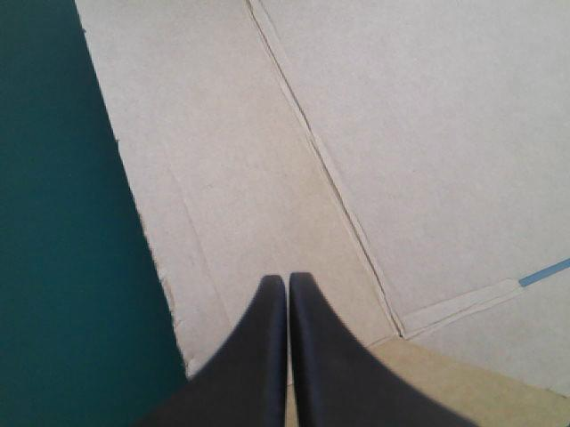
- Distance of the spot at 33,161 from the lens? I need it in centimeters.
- 25.4 centimeters.
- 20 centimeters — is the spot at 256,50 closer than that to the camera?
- Nope.
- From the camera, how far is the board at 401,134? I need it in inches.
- 9.2 inches.
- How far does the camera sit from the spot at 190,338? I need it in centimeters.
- 19.7 centimeters.
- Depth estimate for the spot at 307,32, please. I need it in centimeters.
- 26.0 centimeters.
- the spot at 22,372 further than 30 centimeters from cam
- Nope.
